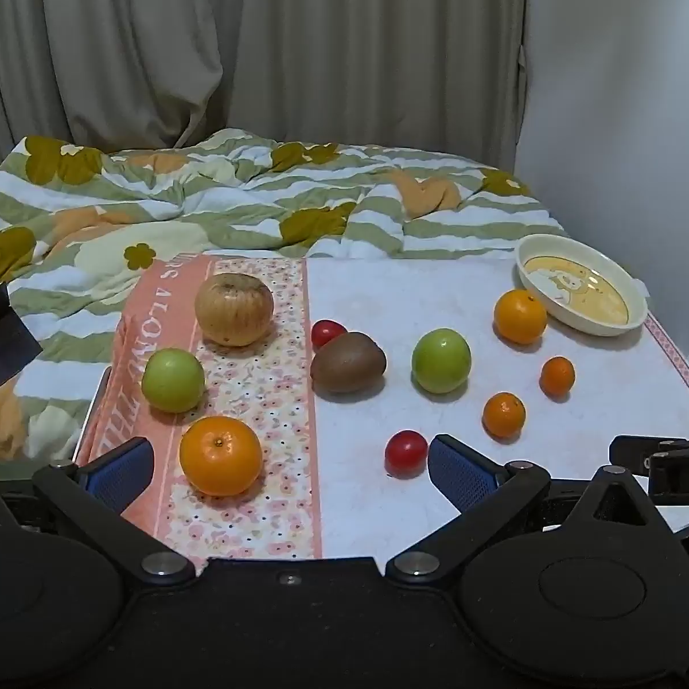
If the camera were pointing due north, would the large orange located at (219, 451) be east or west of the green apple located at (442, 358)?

west

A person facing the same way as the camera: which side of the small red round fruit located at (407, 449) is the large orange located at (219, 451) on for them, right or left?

left

